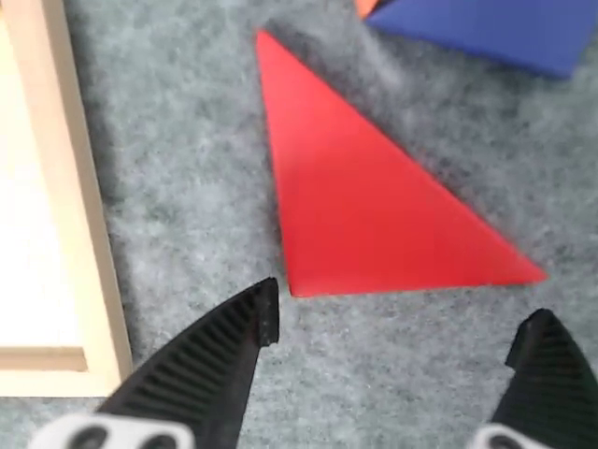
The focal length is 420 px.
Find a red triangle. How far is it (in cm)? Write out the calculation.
Location: (370, 224)
Endpoints: (289, 284), (403, 153)
Size in the image = √((403 - 289)² + (284 - 153)²) = 174 px
Actual size ≈ 4.8 cm
Depth = focal length · actual size / size in the image = 420 · 4.8 / 174 = 11.6 cm
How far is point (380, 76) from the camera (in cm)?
10.5
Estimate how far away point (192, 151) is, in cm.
11.4
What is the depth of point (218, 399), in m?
0.085
